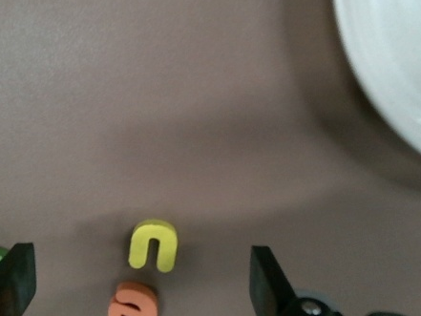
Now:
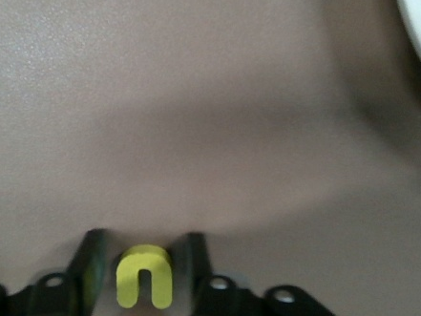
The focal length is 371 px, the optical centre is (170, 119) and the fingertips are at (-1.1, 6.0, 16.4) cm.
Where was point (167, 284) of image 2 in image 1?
[171, 253]
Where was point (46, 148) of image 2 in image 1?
[61, 139]
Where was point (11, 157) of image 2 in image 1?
[32, 146]
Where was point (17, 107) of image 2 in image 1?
[38, 105]
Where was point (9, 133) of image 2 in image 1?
[30, 126]
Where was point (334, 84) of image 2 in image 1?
[301, 104]
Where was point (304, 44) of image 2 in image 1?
[272, 64]
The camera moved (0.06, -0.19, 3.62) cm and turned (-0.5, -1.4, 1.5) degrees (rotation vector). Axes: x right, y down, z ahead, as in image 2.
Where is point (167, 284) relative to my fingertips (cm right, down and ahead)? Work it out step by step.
Same point in image 1: (171, 253)
Lens distortion: small
Corrected for the turn = (171, 253) rotated by (0.5, 1.4, -1.5) degrees = (184, 249)
Parallax in y = 249 − 284 = -35 px
Pixels from centre = 249 − 119 = 130 px
Depth = (focal length × move down − pixels from centre × move ahead) / parallax = (371 × (-0.19) − 130 × 3.62) / (-35) = (-70.49 − 470.6) / (-35) = -541.09 / (-35) = 15.5 cm
Right of the camera = (x − centre x) × depth / focal length = (167 − 170) × 15.5 / 371 = -0.1 cm
Down from the camera = (y − centre y) × depth / focal length = (284 − 119) × 15.5 / 371 = 6.9 cm
Offset = (right, down, depth) − fingertips = (-0.1, 6.9, 15.5) − (-1.1, 6.0, 16.4) = (1.0, 0.9, -0.9) cm
Is that point where the fingertips would close? yes
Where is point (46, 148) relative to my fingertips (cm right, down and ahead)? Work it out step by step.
Same point in image 1: (61, 139)
Lens distortion: small
Corrected for the turn = (61, 139) rotated by (0.5, 1.4, -1.5) degrees = (71, 138)
Parallax in x = 71 − 46 = 25 px
Pixels from centre = 71 − 170 = -99 px
Depth = (focal length × move right − pixels from centre × move ahead) / parallax = (371 × 0.06 − (-99) × 3.62) / 25 = (22.26 − (-358.38)) / 25 = 380.64 / 25 = 15.2 cm
Right of the camera = (x − centre x) × depth / focal length = (46 − 170) × 15.2 / 371 = -5.1 cm
Down from the camera = (y − centre y) × depth / focal length = (148 − 119) × 15.2 / 371 = 1.2 cm
Offset = (right, down, depth) − fingertips = (-5.1, 1.2, 15.2) − (-1.1, 6.0, 16.4) = (-4.0, -4.8, -1.2) cm
Is that point where the fingertips would close? no
